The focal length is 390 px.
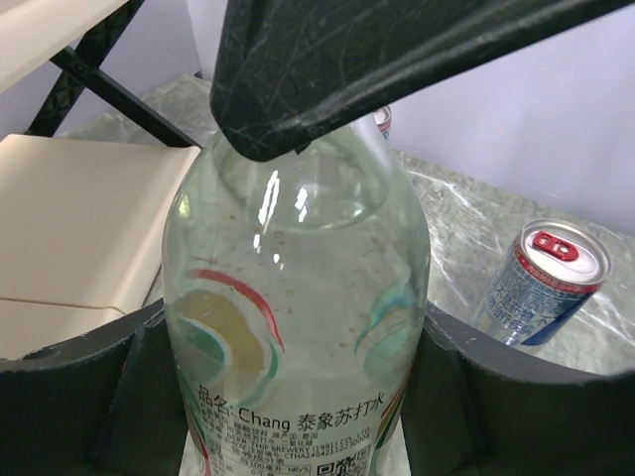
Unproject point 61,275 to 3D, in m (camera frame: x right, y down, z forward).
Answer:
(-0.225, 0.031, 0.339)

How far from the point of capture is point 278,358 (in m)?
0.08

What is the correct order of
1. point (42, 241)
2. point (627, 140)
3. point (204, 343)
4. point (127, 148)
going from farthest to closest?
point (127, 148) > point (627, 140) > point (42, 241) > point (204, 343)

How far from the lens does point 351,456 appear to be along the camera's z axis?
9.2cm

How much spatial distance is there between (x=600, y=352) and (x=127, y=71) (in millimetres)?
687

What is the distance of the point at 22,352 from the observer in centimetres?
29.0

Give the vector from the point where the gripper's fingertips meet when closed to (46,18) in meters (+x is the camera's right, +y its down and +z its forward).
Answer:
(-0.144, -0.141, 0.065)

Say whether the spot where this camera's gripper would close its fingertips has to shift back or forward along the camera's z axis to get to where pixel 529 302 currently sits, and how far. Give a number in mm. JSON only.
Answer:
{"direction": "forward", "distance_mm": 82}

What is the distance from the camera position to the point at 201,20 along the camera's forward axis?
0.62m

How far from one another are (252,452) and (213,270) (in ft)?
0.14

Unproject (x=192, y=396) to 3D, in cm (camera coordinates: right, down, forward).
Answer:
(-2.9, 3.6, 8.9)

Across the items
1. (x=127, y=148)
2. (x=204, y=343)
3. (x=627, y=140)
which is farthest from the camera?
(x=127, y=148)

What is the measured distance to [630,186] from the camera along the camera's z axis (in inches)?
16.83

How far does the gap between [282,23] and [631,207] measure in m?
0.53

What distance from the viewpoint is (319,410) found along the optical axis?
80mm

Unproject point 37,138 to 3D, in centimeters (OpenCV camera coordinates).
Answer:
(-34.4, -12.6, 47.4)

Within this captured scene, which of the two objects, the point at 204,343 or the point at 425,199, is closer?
the point at 204,343

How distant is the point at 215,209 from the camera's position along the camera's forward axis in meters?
0.08

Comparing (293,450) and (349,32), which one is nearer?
(349,32)

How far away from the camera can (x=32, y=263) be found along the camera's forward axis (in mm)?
348

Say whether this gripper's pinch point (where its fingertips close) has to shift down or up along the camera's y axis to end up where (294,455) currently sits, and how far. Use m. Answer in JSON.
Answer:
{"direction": "down", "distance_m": 0.030}

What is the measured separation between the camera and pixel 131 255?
0.36 metres

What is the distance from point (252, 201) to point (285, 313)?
22mm

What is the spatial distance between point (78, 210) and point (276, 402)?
398mm

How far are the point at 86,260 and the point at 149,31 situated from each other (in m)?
0.41

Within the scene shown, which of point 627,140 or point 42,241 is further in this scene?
point 627,140

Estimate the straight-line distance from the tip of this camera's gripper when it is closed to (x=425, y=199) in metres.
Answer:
0.34
